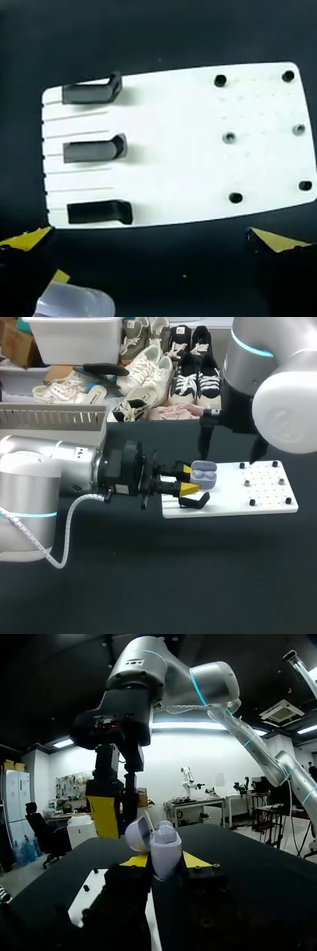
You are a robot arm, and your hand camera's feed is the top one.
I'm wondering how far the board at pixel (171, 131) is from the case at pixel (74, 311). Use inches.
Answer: 7.6 in.
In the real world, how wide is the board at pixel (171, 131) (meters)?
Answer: 0.160 m.
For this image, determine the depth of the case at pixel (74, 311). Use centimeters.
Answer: 9.6 cm.
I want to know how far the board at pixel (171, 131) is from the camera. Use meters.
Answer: 0.259 m.
